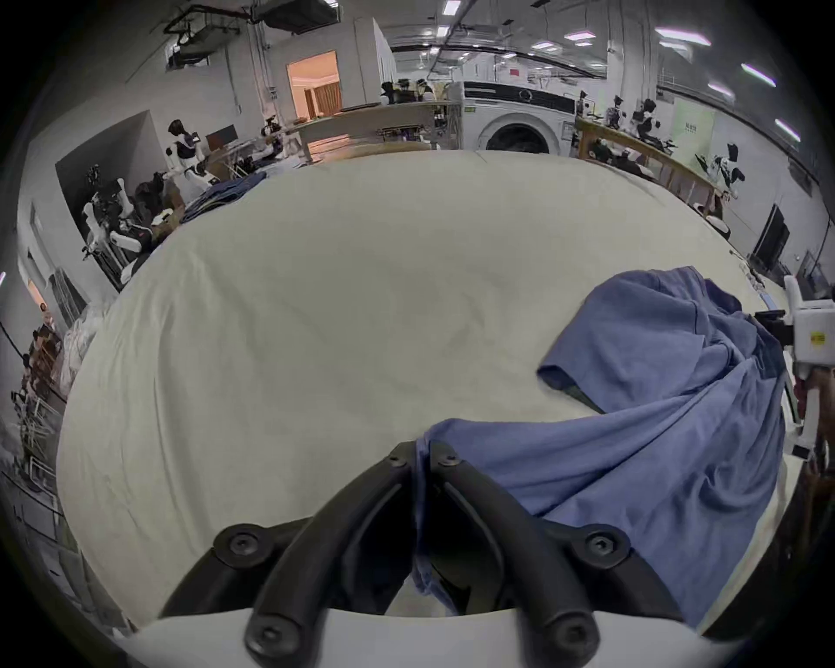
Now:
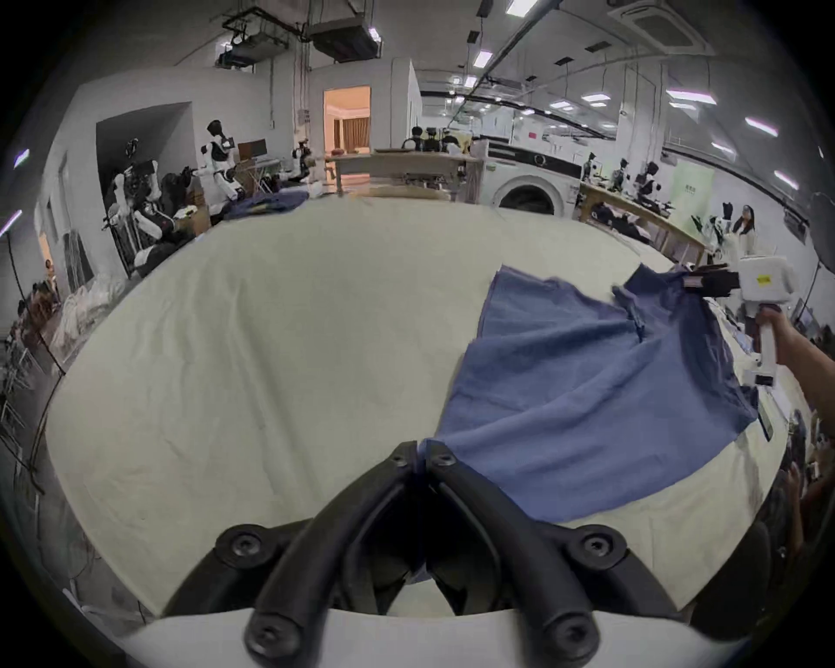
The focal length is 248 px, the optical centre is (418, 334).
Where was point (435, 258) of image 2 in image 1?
[389, 224]
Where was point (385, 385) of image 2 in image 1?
[293, 451]
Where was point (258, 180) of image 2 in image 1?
[232, 166]
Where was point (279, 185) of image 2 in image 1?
[254, 167]
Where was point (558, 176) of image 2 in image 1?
[548, 112]
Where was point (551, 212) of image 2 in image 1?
[545, 150]
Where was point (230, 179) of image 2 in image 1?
[202, 173]
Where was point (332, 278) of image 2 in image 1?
[255, 281]
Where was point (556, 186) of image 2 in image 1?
[548, 122]
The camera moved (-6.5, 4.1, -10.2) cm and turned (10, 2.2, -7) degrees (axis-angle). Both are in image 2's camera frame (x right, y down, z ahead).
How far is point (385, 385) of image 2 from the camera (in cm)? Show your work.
Match in image 1: (293, 451)
Lens distortion: too large to triangulate
Estimated depth ≈ 22.0 cm
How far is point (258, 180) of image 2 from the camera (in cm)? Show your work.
Match in image 1: (232, 166)
Lens distortion: too large to triangulate
Estimated depth ≈ 297.0 cm
